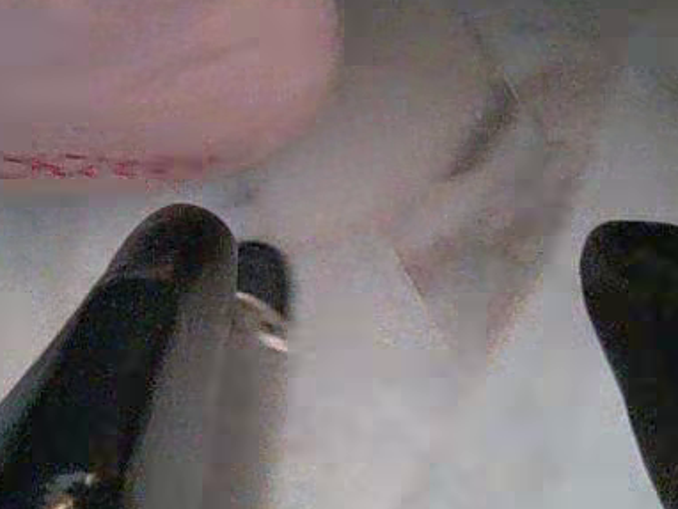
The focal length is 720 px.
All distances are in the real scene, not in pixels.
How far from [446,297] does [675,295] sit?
539mm

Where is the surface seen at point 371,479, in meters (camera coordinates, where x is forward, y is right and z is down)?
(0.624, 0.027, 0.189)

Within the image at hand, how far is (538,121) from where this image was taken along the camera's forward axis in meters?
0.614

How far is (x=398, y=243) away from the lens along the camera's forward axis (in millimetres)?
610

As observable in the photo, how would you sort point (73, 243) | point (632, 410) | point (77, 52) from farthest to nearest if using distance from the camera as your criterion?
point (73, 243) > point (77, 52) > point (632, 410)

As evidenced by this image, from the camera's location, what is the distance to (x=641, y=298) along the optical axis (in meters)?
0.088

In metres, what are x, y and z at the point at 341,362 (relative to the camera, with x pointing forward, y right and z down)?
(0.615, 0.002, 0.090)

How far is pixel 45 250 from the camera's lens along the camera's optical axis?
1.926 ft

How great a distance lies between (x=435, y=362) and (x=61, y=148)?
1.170 ft

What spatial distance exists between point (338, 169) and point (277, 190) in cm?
5.4

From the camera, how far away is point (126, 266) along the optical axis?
0.257 feet

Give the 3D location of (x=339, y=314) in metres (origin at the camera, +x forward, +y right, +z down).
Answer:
(0.611, 0.000, 0.050)

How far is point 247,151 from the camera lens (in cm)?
47.7

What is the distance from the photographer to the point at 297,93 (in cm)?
43.0

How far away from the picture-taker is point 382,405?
0.620 m

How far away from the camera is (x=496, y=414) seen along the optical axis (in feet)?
2.048

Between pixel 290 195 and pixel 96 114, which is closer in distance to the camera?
pixel 96 114

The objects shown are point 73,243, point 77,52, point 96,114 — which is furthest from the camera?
point 73,243

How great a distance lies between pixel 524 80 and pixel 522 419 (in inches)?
11.35

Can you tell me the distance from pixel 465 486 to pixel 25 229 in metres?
0.427

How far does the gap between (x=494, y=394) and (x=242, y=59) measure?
0.389 metres

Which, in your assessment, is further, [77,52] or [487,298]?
[487,298]
